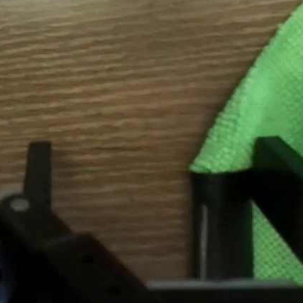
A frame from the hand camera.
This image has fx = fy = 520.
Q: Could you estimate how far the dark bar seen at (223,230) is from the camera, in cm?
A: 16.9 centimetres
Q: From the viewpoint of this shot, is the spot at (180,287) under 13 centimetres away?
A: Yes
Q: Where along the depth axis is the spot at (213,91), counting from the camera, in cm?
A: 17.7 centimetres
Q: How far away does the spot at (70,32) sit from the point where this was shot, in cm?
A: 17.4 centimetres
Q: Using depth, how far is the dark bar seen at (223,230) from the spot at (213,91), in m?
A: 0.045 metres
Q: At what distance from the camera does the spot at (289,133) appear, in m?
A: 0.168 metres
